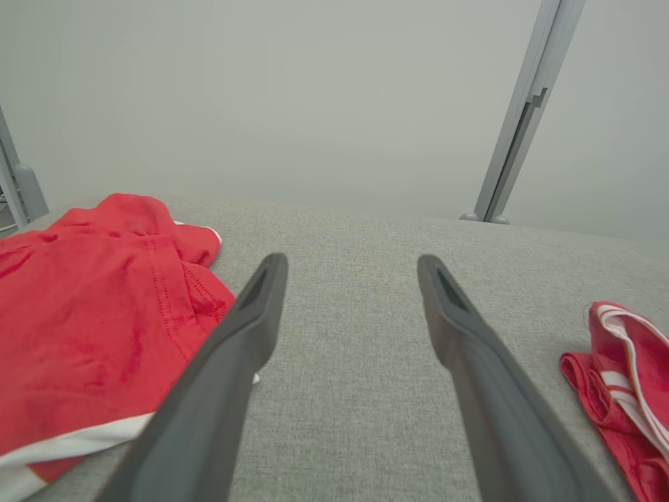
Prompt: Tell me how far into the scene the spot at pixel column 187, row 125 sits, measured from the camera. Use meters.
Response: About 0.673 m.

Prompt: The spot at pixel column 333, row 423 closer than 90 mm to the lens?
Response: nope

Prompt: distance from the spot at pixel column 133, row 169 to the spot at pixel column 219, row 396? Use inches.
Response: Roughly 31.6 in.

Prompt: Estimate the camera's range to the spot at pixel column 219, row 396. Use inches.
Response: Around 2.6 in.

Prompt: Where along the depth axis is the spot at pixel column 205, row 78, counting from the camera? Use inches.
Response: 24.4 in from the camera.

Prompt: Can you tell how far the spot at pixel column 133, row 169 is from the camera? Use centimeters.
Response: Around 73.6 cm.

